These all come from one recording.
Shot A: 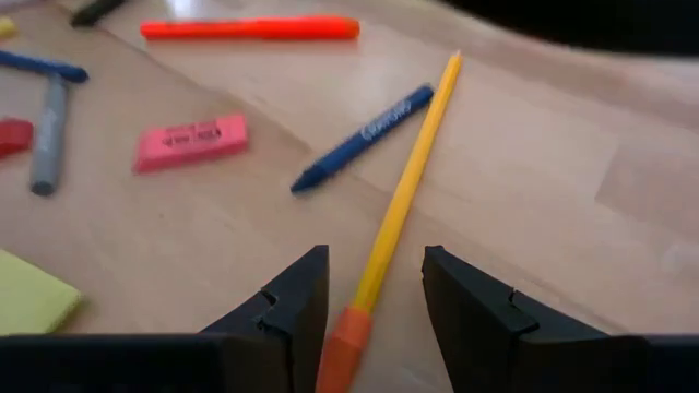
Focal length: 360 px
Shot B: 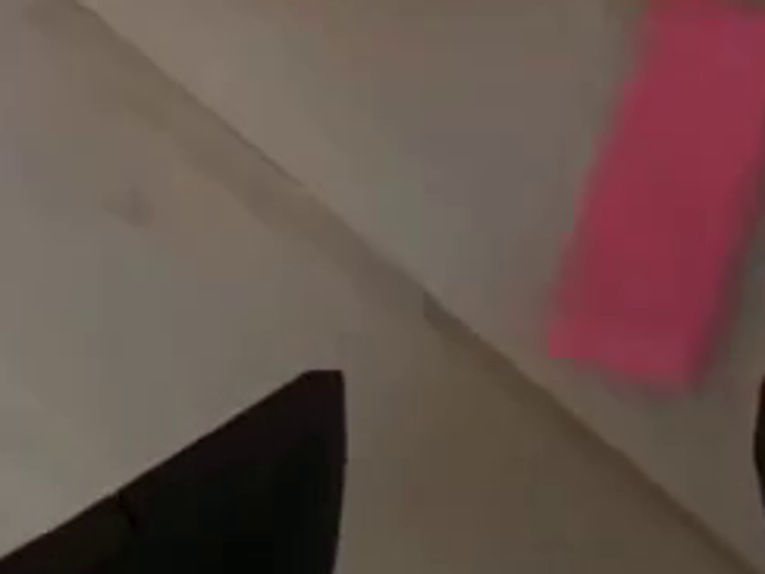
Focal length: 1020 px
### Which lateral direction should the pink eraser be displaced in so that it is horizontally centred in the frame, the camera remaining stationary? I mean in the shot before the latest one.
Right

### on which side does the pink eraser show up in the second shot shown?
Right

